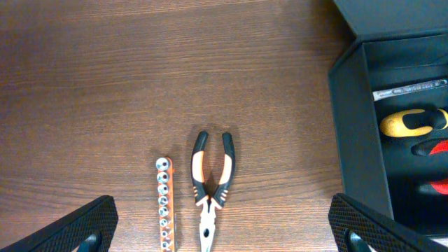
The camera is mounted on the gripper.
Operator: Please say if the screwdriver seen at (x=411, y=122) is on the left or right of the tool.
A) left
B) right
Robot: B)
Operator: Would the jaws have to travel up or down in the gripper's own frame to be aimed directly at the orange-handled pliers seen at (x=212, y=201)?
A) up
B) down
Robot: B)
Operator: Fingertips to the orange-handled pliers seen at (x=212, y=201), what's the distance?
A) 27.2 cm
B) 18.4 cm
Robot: B)
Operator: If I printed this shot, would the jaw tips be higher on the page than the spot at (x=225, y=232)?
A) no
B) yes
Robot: B)
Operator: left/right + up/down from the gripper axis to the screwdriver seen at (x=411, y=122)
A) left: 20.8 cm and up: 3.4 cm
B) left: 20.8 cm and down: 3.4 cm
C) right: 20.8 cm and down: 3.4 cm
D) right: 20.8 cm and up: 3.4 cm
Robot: C)
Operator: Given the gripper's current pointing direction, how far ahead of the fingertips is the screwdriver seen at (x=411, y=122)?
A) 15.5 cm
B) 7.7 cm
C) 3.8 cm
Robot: A)
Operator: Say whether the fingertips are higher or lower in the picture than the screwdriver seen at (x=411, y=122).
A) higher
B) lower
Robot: B)
